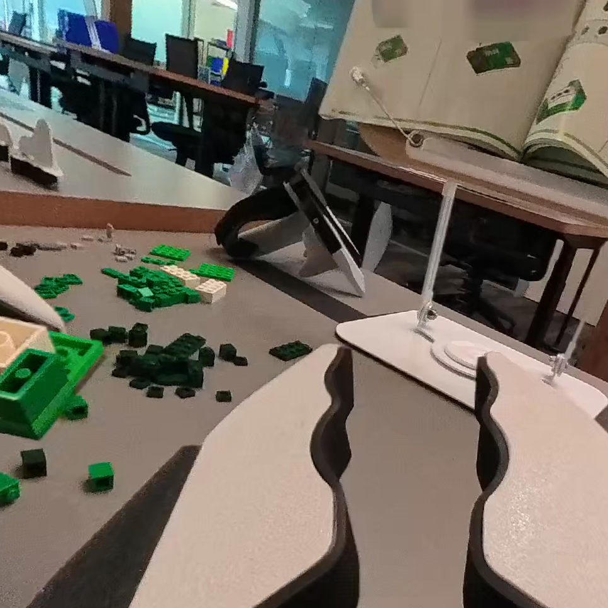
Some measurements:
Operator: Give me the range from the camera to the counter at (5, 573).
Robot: 0.185 metres
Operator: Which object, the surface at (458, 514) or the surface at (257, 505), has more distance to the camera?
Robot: The surface at (458, 514)
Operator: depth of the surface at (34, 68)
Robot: 4.614 metres
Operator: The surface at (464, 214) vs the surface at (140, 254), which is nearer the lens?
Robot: The surface at (140, 254)
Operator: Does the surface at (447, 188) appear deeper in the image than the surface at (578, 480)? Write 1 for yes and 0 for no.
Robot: 1
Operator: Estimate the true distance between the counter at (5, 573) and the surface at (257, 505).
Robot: 0.153 metres
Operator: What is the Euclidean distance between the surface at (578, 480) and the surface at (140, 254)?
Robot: 0.527 metres
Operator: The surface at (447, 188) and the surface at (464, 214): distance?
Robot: 1.436 metres
